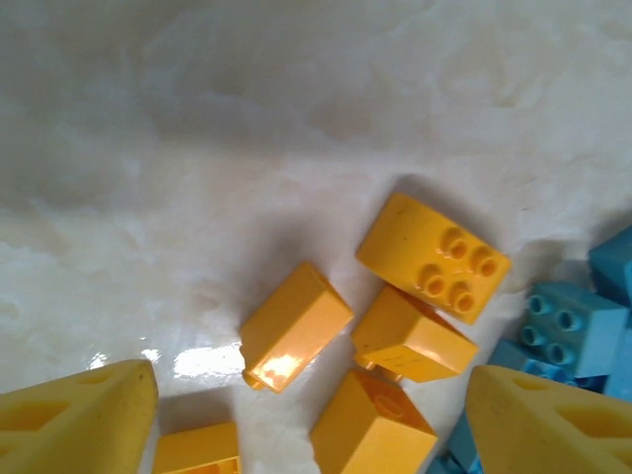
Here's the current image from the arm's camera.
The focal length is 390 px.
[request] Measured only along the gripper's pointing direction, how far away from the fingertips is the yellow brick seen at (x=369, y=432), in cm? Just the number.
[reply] 3.0
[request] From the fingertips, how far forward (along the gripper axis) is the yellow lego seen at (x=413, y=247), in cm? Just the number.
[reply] 6.0
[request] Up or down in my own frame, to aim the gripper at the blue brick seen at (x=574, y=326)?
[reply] down
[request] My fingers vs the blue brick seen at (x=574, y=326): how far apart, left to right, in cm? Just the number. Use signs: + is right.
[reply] +10.9
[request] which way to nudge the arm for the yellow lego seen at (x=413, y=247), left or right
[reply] right
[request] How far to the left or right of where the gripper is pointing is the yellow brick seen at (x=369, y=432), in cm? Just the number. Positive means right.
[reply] +2.2
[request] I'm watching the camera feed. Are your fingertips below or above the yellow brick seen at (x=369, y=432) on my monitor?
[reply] above
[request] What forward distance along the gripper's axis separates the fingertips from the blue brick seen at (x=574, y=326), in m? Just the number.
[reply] 0.060
